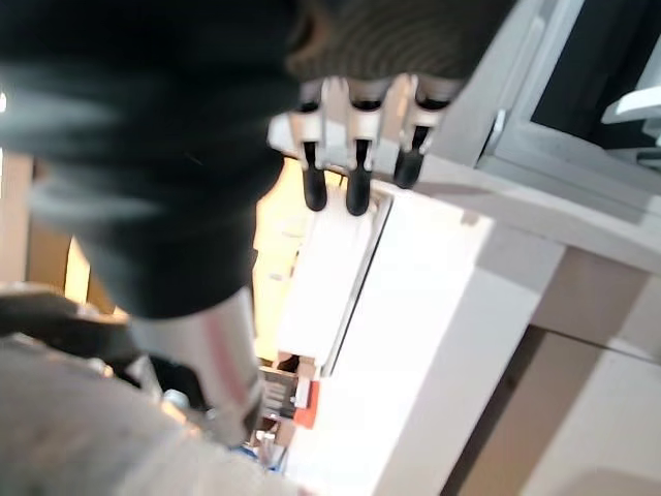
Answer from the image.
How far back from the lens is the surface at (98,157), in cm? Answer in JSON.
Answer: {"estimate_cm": 6.9}
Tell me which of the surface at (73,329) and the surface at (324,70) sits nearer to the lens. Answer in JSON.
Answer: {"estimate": "surface at (324,70)"}
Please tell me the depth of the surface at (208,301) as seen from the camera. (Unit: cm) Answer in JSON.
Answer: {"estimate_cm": 10.5}
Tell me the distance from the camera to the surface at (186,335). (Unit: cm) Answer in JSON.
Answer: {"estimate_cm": 11.1}
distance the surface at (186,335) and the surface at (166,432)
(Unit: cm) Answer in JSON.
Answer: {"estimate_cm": 3.1}
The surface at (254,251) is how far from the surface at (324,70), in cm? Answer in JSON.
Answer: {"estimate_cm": 6.3}
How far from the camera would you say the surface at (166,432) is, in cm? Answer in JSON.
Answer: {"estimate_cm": 10.5}
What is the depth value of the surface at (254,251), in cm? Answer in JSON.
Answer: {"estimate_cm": 11.2}
